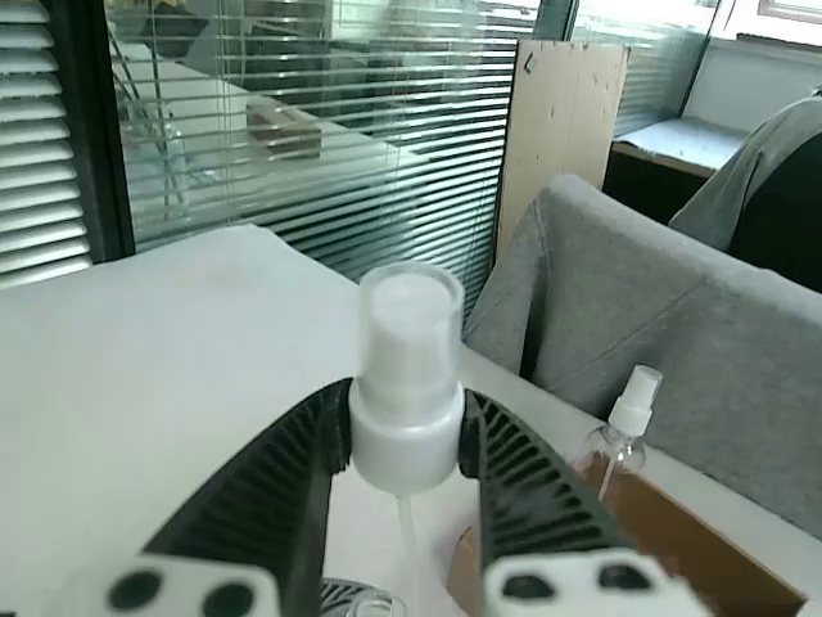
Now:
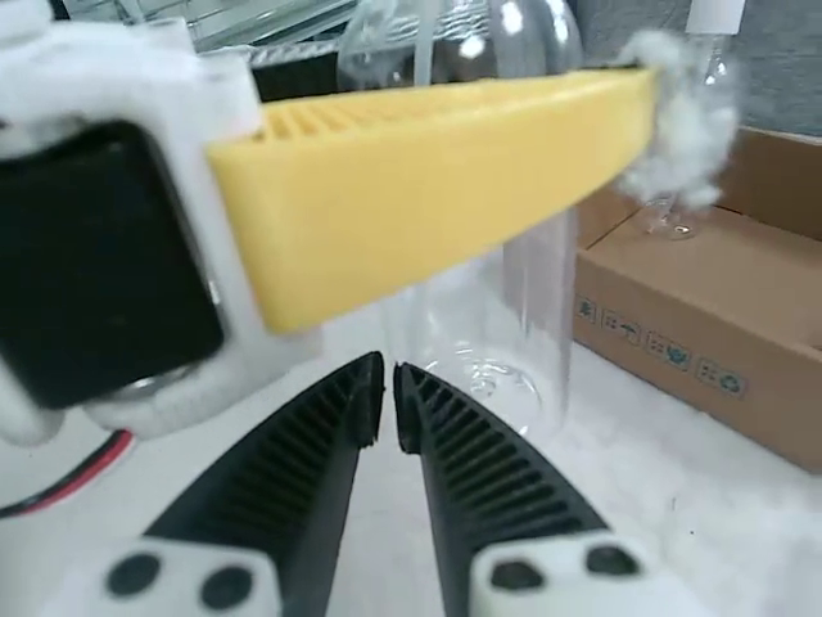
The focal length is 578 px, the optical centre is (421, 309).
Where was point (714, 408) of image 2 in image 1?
out of view
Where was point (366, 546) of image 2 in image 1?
out of view
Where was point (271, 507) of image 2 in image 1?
on the gripper
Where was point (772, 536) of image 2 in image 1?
out of view
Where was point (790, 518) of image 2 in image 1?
out of view
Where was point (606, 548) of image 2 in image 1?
on the gripper
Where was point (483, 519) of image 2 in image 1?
on the gripper
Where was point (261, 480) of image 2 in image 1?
on the gripper
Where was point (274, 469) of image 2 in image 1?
on the gripper
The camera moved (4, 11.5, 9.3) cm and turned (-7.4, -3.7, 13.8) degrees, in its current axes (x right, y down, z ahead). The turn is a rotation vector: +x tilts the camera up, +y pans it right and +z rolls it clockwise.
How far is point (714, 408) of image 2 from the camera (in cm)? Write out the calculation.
Same point in image 1: out of view, so can't triangulate
Estimated depth: about 24.1 cm
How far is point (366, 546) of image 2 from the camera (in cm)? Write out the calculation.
Same point in image 1: out of view, so can't triangulate
Estimated depth: about 21.8 cm
